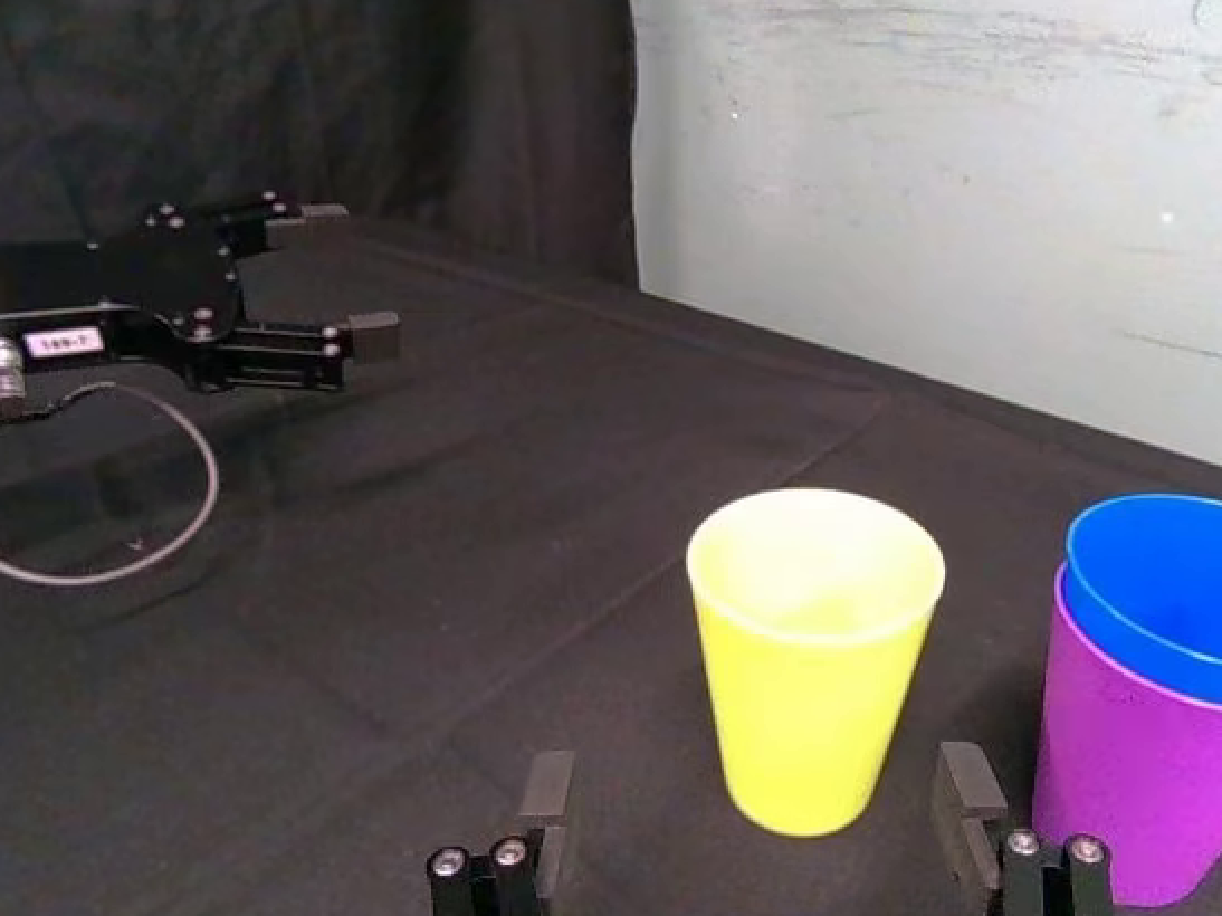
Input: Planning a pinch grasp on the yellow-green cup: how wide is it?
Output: 2.2 inches.
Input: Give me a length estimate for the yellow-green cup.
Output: 3.7 inches.
